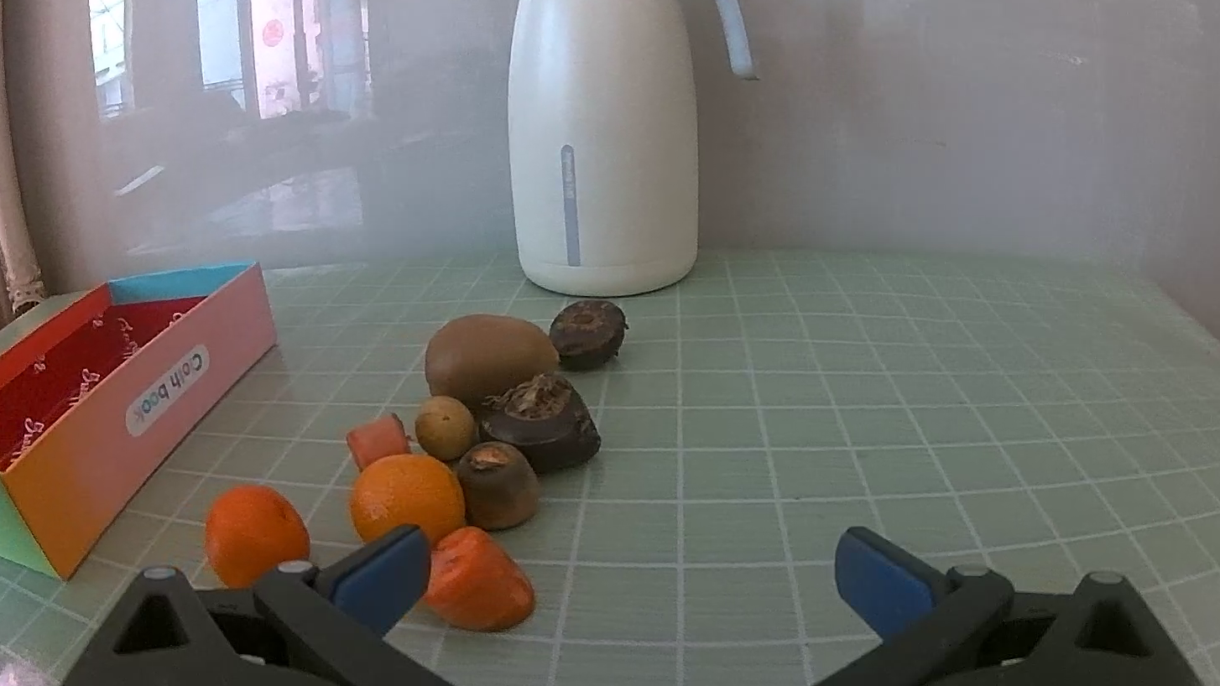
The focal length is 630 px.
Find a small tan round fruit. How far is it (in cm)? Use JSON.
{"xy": [446, 429], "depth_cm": 24.2}
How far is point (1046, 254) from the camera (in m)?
0.480
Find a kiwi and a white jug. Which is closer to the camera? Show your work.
Kiwi: pixel (479, 357), depth ≈ 26.1 cm
White jug: pixel (600, 59), depth ≈ 33.8 cm
Compare the depths: 26.1 < 33.8
Answer: kiwi
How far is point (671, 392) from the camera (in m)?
0.302
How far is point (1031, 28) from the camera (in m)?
0.386
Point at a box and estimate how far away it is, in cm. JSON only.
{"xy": [101, 392], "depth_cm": 20.6}
